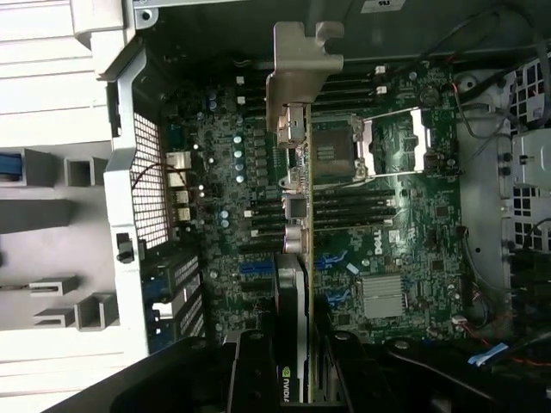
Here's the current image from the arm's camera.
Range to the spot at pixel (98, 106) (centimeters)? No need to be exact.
38 cm.
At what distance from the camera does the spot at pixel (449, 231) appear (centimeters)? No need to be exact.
36 cm.
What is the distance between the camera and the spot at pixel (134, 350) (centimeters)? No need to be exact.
22 cm.
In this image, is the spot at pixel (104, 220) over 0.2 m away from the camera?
Yes.
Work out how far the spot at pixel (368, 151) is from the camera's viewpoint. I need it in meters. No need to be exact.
0.35 m.
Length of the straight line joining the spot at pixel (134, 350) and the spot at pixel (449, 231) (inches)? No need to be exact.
13 in.
